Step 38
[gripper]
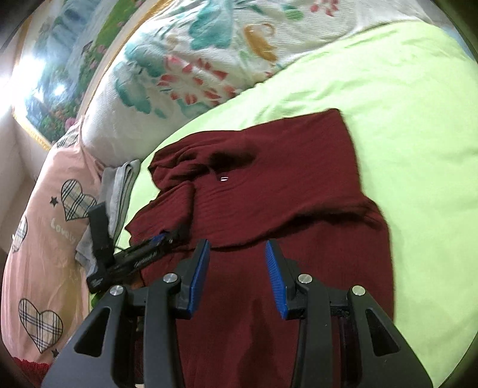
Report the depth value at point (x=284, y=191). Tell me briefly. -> It's roughly 9 inches from the lens.
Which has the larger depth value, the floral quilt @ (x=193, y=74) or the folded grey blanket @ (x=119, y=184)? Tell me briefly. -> The farther one is the folded grey blanket.
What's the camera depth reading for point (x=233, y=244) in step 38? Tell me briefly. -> It's roughly 10 inches from the lens.
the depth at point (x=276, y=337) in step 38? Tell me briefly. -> Point (x=276, y=337) in step 38 sits about 5 inches away.
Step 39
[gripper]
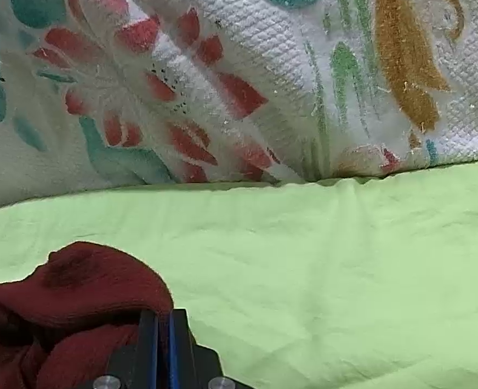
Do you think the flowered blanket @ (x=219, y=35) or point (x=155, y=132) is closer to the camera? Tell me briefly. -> The flowered blanket @ (x=219, y=35), it seems.
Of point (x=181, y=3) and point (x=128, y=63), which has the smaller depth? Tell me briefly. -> Point (x=181, y=3) is closer to the camera.
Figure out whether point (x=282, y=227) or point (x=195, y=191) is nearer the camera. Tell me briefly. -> The closer one is point (x=282, y=227).
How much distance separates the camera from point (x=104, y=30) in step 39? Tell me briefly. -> 9 inches, roughly.
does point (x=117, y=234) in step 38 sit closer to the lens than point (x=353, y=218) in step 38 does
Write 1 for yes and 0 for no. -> 0
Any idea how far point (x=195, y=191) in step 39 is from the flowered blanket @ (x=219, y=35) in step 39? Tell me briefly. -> Straight line: 6 inches.
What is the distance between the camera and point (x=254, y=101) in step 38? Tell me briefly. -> The depth is 16 inches.
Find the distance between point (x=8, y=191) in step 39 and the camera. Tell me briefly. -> It's about 15 inches away.
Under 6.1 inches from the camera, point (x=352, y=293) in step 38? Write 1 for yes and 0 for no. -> 1
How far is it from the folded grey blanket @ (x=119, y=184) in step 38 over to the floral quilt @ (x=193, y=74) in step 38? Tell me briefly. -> The distance is about 19 inches.
